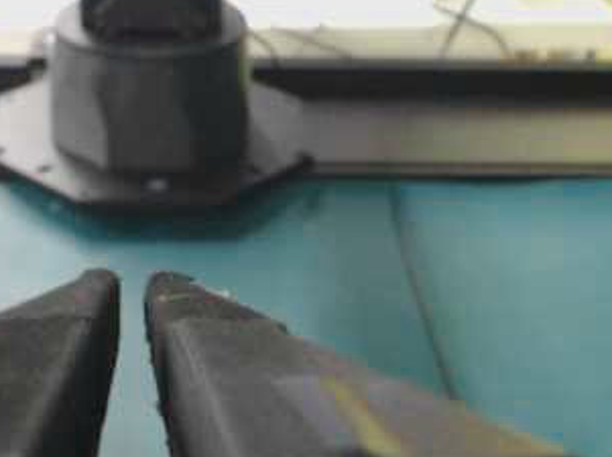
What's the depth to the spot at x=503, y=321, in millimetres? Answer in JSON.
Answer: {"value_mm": 627}
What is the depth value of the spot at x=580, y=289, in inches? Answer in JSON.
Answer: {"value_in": 25.9}
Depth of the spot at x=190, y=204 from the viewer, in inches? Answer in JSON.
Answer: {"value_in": 26.8}
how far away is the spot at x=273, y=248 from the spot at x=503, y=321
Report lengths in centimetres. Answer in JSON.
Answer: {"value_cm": 12.2}
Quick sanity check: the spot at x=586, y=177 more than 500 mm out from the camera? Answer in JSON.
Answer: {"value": true}
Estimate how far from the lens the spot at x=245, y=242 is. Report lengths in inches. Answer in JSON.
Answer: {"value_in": 26.6}
